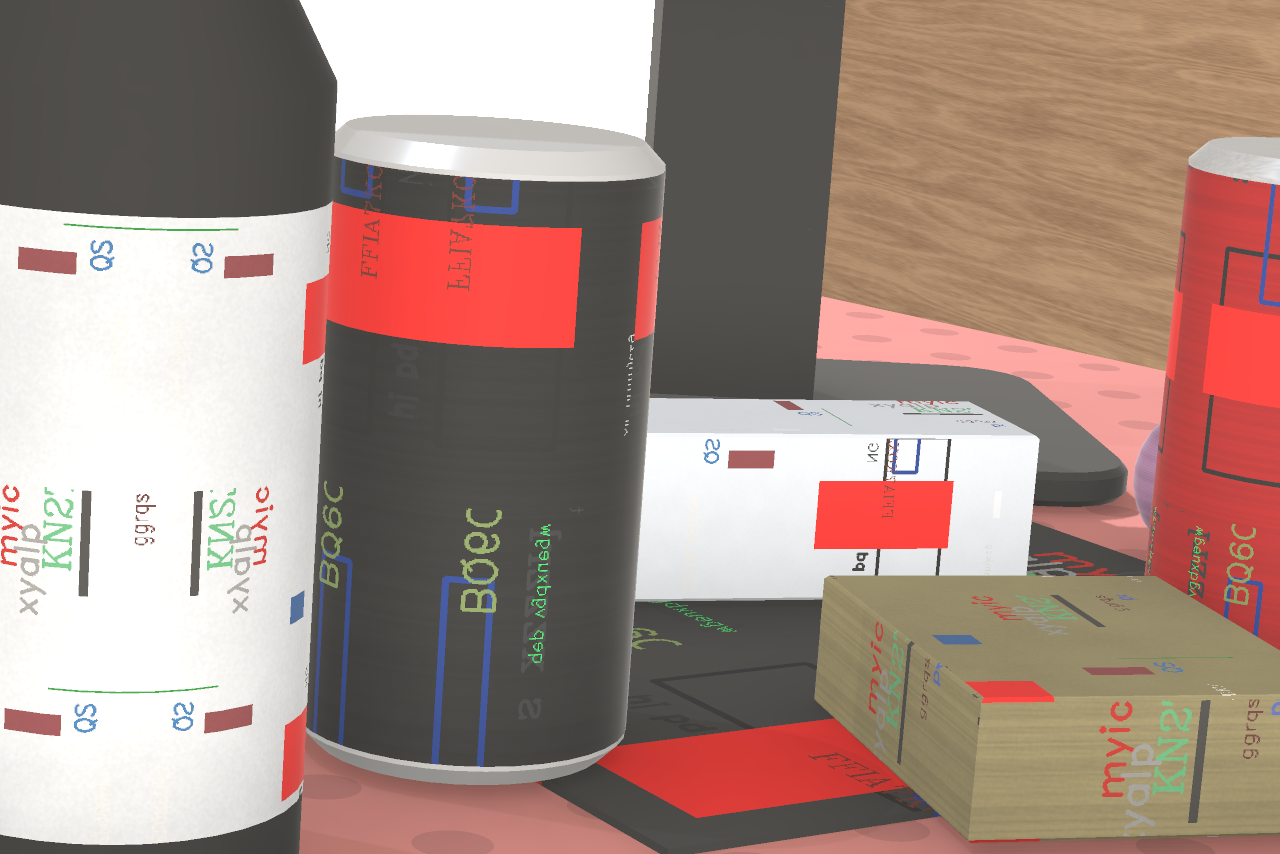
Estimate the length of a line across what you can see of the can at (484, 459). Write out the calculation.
Actual span ≈ 13.0 cm
Edge pixels: (468, 784), (502, 118)
Apparent span = sqrt((502 - 468)^2 + (784 - 118)^2) = 667 px
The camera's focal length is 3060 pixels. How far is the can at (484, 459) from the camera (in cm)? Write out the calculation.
Distance = focal length * actual span / apparent span = 3060 * 13.0 / 667 = 59.6 cm
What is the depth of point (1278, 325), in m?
0.65
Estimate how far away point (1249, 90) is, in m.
4.65
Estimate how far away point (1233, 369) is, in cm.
65.5
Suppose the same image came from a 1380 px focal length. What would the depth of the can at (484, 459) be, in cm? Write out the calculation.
Distance = focal length * actual span / apparent span = 1380 * 13.0 / 667 = 26.9 cm
